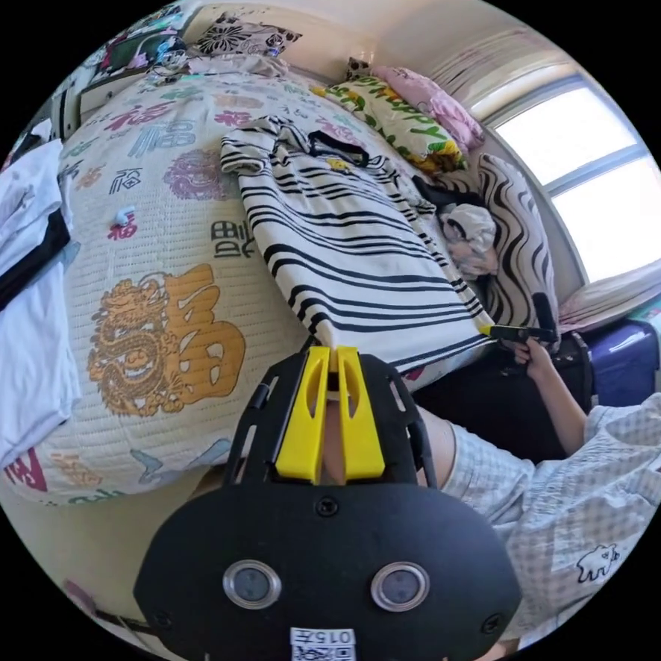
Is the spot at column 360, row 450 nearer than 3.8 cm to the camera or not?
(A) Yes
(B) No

(B) No

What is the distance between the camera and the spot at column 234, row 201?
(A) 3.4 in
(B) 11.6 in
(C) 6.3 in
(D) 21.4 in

(B) 11.6 in

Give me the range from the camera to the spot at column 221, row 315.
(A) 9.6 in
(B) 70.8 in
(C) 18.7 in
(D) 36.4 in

(A) 9.6 in

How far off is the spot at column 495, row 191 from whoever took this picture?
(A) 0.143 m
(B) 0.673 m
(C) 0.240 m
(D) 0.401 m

(B) 0.673 m

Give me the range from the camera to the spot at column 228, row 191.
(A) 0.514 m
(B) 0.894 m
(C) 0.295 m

(C) 0.295 m

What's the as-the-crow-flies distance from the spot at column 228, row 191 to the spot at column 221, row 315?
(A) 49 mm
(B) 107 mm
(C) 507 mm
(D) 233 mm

(D) 233 mm

